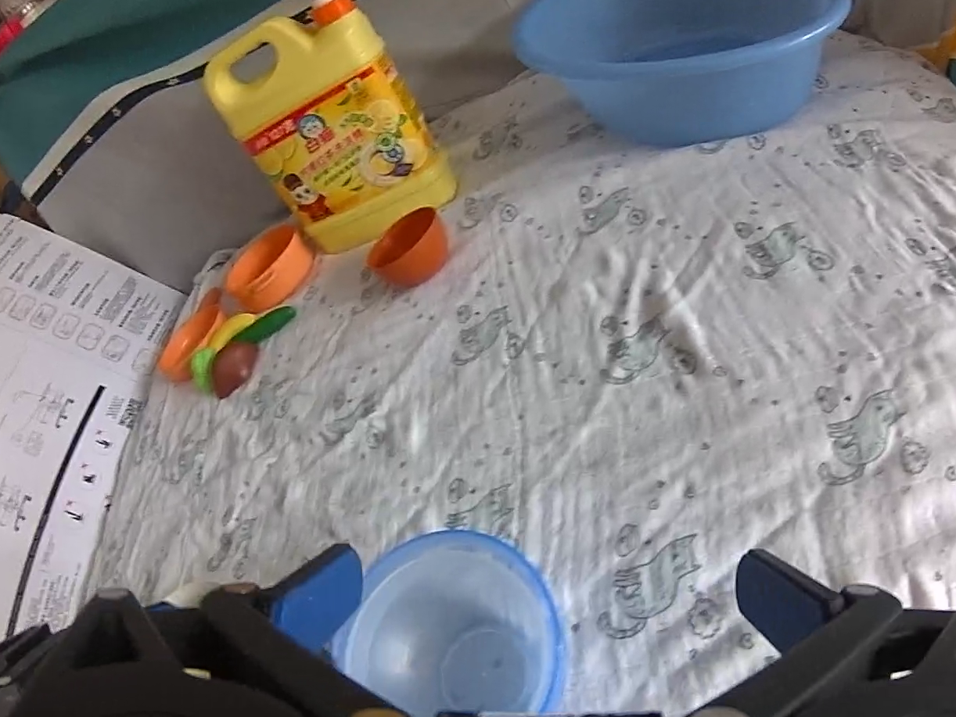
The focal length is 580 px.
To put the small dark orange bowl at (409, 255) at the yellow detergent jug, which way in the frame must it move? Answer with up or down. up
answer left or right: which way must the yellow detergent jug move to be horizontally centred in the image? right
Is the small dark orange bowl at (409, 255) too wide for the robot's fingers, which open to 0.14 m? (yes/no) No.
